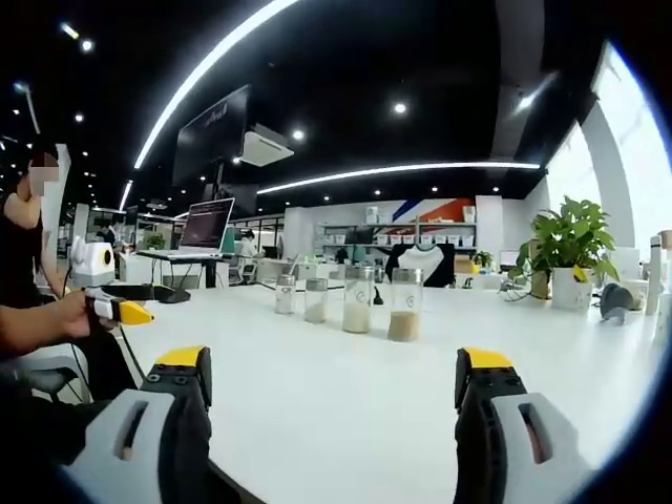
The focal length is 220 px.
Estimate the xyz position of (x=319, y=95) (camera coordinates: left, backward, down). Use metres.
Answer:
(0.190, -2.406, -2.081)

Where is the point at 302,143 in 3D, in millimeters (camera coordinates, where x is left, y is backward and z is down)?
(566, -3675, -1976)

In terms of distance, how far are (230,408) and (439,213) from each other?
554.0 centimetres

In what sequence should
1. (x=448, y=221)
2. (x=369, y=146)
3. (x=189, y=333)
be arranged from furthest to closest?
1. (x=448, y=221)
2. (x=369, y=146)
3. (x=189, y=333)

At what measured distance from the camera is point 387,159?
4.088 m

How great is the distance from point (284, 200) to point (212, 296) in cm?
561.1

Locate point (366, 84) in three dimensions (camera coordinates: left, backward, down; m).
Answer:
(-0.406, -2.145, -2.065)

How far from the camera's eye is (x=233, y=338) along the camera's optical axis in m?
0.301

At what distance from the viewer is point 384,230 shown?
17.909 feet

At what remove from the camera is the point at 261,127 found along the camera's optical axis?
106.60 inches

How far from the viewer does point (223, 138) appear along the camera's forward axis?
73.2 cm

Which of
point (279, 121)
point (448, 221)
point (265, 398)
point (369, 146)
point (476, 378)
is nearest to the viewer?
point (476, 378)

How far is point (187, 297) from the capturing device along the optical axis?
0.478 meters

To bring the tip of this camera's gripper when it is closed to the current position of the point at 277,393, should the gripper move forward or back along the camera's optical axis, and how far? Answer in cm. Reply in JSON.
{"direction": "forward", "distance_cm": 5.0}

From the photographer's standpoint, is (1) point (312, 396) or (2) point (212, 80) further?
(2) point (212, 80)

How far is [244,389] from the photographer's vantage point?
0.174 metres

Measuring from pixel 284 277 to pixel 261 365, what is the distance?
269 millimetres

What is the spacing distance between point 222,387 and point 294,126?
3728 millimetres

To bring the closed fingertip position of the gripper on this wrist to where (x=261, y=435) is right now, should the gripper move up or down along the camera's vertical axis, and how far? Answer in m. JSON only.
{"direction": "down", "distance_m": 0.079}

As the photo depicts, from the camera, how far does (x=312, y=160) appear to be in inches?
169.77

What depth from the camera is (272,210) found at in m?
5.973

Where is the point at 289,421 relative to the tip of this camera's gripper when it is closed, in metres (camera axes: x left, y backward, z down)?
(0.047, -0.009, 0.080)

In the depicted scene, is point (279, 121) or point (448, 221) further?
point (448, 221)

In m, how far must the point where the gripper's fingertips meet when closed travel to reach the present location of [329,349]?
0.196

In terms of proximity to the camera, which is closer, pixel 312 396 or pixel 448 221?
pixel 312 396

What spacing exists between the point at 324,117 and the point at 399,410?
138.38 inches

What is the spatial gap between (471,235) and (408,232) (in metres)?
1.540
